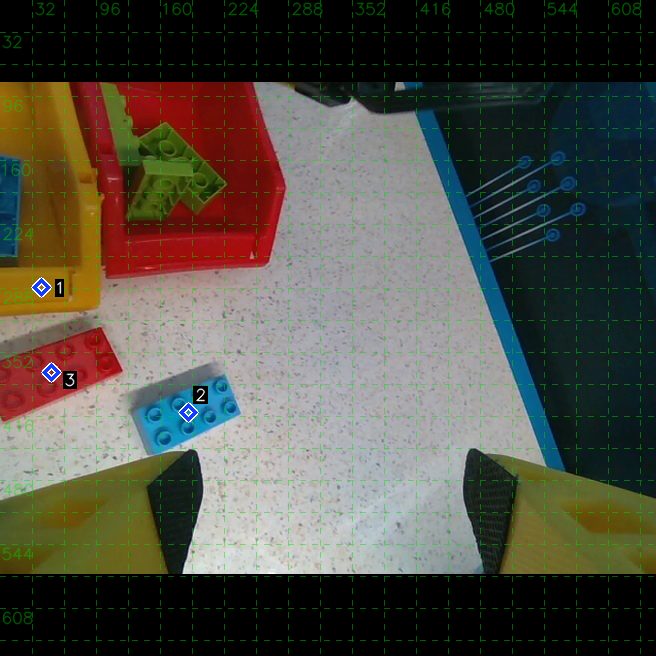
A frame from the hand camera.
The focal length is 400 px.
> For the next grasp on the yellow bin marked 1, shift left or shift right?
left
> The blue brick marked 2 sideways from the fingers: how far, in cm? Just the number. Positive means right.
-10
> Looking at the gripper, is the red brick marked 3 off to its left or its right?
left
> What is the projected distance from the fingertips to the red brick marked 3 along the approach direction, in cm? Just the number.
12
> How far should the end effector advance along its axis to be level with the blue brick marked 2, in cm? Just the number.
14
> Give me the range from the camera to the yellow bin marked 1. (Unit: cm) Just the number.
22
